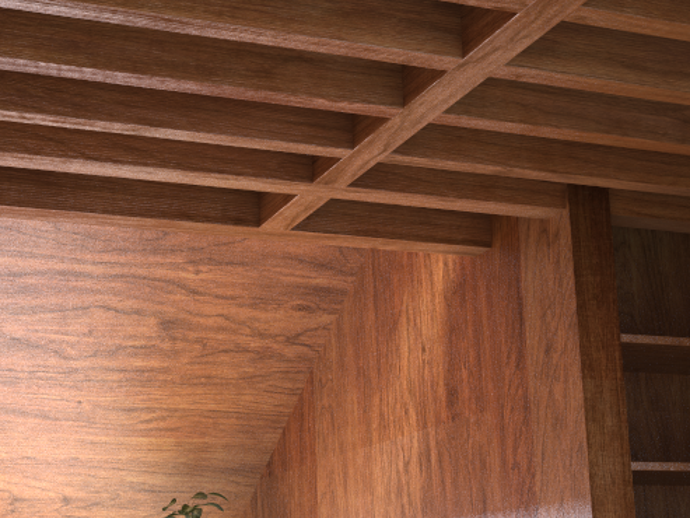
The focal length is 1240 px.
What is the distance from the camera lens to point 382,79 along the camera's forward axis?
9.72 feet

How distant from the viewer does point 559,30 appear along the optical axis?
112 inches

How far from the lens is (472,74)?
280 centimetres

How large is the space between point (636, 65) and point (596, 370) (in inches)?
41.5

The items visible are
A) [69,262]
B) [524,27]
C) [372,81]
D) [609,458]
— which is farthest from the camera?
[69,262]

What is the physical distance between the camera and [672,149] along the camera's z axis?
3319 millimetres

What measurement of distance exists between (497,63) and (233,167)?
0.89 m

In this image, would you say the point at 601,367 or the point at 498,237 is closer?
the point at 601,367

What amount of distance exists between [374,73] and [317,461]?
270cm

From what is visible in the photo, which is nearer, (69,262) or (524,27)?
(524,27)

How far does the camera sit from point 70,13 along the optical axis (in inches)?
95.2

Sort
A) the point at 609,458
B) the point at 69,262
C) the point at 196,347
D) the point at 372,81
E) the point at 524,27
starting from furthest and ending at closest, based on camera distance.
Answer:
the point at 196,347 > the point at 69,262 > the point at 609,458 > the point at 372,81 > the point at 524,27

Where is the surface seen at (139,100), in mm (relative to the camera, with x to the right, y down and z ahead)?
(-495, -381, 2998)

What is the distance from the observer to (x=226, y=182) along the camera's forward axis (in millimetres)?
3400

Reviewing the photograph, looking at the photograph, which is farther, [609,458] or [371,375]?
[371,375]

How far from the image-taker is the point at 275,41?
102 inches

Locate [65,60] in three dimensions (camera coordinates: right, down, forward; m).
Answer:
(-0.59, -0.42, 2.64)

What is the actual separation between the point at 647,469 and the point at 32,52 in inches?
83.2

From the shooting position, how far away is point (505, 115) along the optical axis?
308 cm

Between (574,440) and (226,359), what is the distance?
79.2 inches

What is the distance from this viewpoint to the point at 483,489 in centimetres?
405

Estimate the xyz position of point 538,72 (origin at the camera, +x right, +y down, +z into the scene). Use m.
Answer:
(0.42, -0.41, 2.80)

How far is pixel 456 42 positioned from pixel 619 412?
1.40 metres
